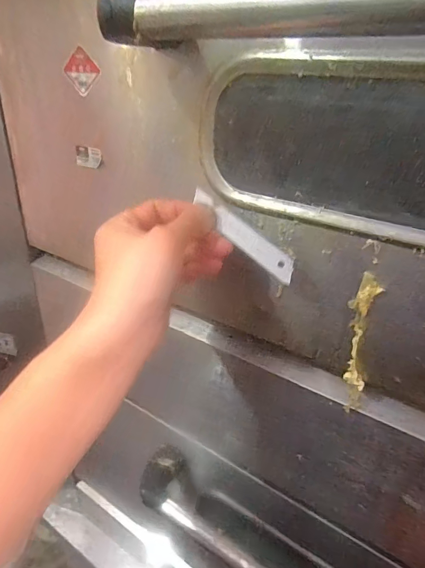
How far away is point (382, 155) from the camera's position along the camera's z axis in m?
0.253

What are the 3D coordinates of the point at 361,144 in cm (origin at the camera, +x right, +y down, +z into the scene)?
(9.7, -9.1, 25.8)

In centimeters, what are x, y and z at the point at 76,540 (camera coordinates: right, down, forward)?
(-27.0, 50.9, 78.7)

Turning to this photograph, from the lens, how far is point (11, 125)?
1.568ft

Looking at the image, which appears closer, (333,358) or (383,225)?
(383,225)

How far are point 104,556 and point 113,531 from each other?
1.75 inches

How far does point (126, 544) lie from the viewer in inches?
30.25

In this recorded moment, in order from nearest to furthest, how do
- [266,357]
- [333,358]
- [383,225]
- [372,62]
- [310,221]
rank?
[372,62]
[383,225]
[310,221]
[333,358]
[266,357]

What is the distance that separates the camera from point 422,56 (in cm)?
22.4

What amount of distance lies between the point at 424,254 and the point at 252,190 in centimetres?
13.2

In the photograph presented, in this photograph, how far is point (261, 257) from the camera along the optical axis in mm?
300

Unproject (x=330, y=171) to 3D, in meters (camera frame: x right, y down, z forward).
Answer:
(0.082, -0.078, 0.275)

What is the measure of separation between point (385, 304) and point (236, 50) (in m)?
0.209

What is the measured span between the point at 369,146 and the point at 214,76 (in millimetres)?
126

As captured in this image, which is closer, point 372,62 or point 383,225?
point 372,62

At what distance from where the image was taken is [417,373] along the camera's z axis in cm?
29.5

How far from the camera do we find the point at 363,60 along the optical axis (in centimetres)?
24.1

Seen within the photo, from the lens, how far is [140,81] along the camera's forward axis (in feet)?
1.619

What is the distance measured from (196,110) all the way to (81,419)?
0.805ft

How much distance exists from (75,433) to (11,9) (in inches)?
17.13

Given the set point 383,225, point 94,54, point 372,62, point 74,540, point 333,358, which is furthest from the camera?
point 74,540

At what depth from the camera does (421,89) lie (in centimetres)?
23.0

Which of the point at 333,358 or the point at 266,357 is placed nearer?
the point at 333,358
